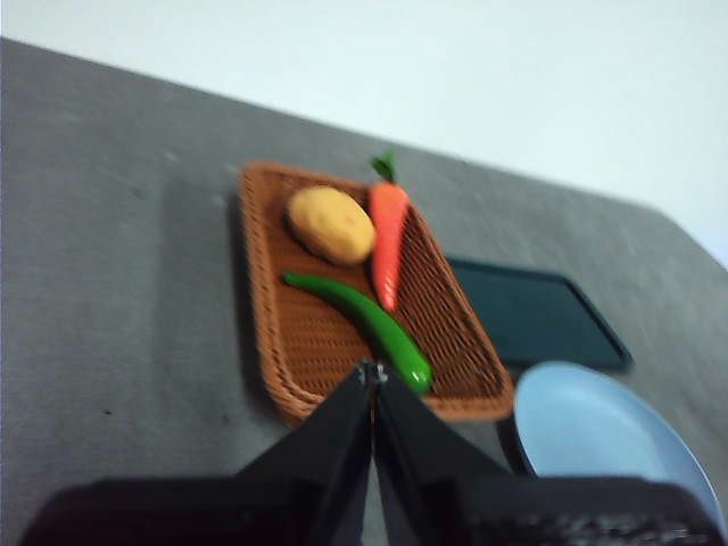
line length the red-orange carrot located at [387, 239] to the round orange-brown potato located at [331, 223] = 6 cm
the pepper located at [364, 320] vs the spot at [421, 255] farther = the spot at [421, 255]
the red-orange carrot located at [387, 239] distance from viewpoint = 50 cm
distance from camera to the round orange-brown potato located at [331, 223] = 47 cm
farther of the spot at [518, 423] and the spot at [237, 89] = the spot at [237, 89]
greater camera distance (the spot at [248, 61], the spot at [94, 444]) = the spot at [248, 61]
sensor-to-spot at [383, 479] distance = 11 cm
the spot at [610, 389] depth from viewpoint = 52 cm
